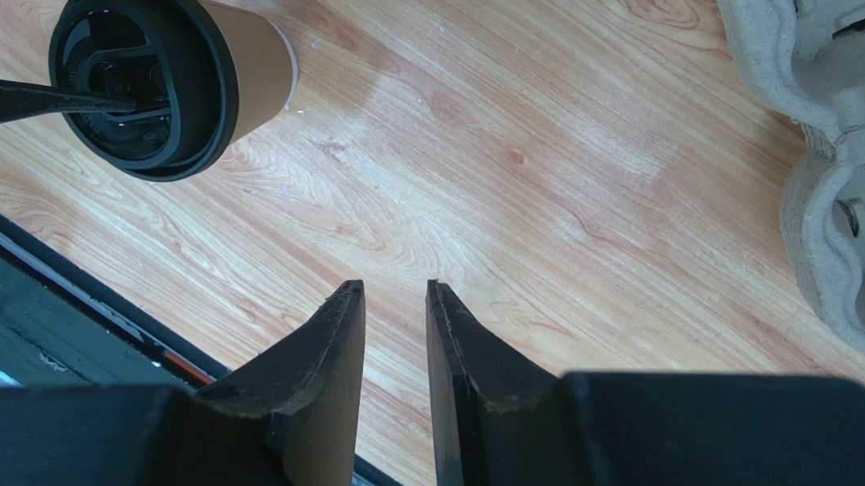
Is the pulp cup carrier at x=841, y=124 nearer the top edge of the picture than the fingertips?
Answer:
yes
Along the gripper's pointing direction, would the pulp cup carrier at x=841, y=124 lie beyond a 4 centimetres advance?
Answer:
yes
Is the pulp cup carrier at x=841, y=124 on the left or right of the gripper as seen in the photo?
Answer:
right
